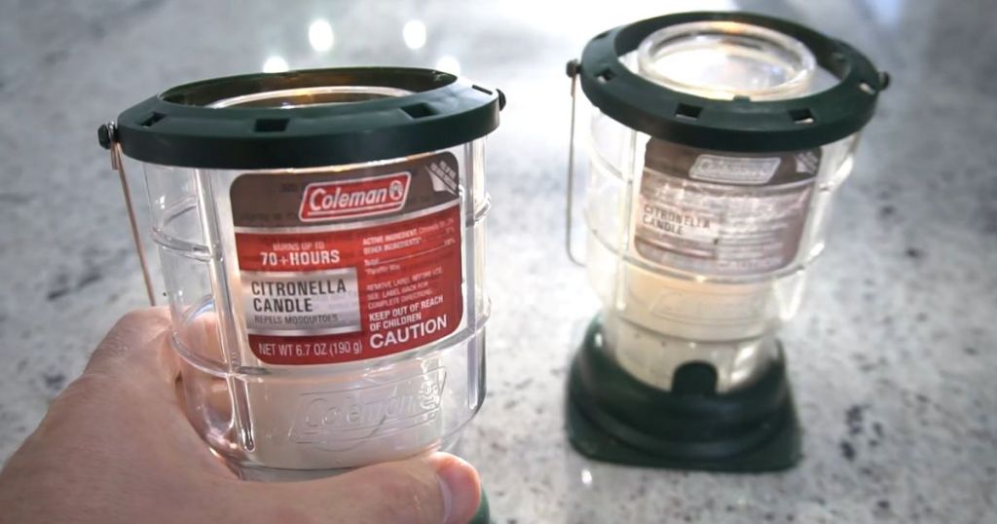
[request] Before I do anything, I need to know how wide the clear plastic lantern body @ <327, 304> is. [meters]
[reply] 0.095
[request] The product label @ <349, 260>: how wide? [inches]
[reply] 2.5
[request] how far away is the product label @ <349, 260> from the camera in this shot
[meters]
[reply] 0.347
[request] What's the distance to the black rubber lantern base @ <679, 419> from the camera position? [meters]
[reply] 0.476
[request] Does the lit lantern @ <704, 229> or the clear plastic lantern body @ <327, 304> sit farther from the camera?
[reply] lit lantern
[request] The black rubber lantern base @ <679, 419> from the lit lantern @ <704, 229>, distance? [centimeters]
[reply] 8.6
